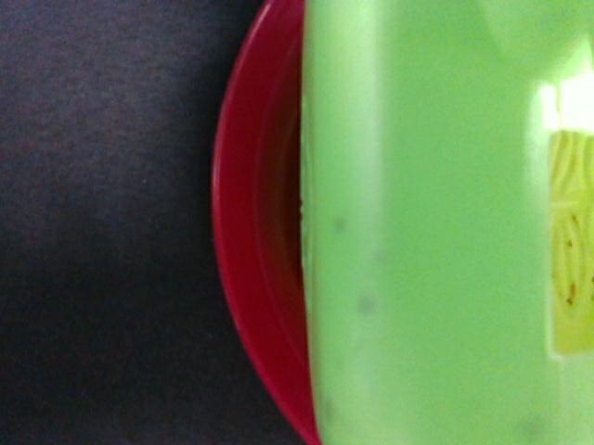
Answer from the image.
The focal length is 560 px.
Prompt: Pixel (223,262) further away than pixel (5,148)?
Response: Nope

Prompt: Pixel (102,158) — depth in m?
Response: 0.166

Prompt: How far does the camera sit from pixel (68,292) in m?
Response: 0.166

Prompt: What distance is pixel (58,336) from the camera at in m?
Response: 0.166

